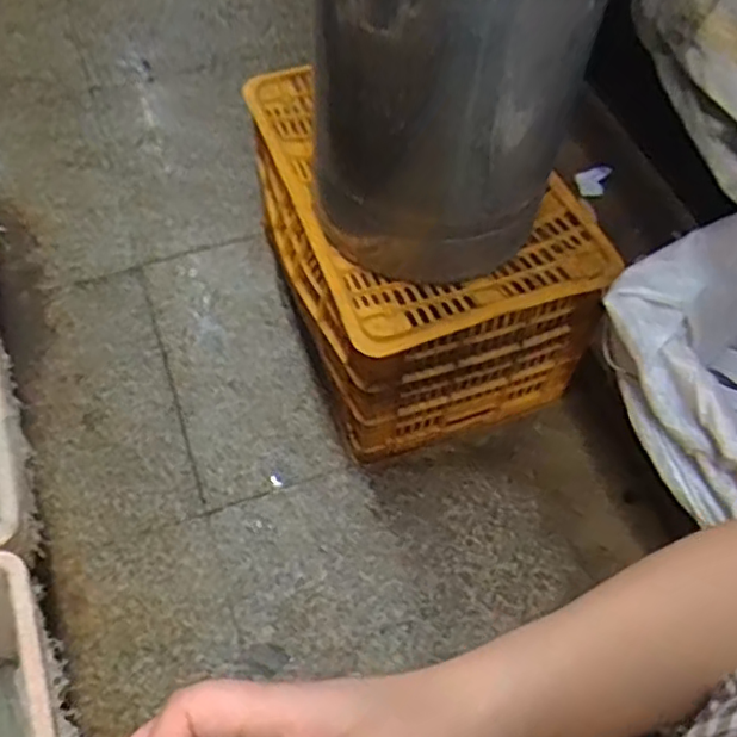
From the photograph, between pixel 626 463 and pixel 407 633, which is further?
pixel 626 463

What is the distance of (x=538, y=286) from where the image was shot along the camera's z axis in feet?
3.98

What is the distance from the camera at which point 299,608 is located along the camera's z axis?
1314mm

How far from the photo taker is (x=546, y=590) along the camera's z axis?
4.453 feet

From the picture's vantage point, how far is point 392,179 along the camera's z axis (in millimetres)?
1086

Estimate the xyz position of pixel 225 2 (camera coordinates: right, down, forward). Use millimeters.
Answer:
(-436, -1118, 2301)

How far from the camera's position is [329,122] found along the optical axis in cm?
110.6

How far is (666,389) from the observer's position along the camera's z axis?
3.343 ft

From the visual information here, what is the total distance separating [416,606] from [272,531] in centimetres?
29.7

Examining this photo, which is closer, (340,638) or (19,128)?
(340,638)

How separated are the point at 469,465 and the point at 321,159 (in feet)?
2.16

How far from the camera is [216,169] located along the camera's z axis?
192.2 cm

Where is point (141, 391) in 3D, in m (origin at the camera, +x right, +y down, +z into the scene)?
(-0.465, 0.048, 1.540)

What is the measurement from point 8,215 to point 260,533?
105.7 cm

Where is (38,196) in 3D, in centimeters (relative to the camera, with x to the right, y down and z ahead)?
(-82.1, -42.9, 187.2)

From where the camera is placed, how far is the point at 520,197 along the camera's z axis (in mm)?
1191

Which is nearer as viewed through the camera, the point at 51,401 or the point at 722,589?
the point at 722,589

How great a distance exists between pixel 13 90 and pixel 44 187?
1.267 ft

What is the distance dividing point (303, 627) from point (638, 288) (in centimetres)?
78.5

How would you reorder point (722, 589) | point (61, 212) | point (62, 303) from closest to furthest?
1. point (722, 589)
2. point (62, 303)
3. point (61, 212)

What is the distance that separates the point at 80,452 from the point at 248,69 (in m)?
1.30

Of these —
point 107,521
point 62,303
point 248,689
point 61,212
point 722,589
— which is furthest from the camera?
point 61,212

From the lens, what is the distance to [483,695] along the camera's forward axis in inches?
10.95
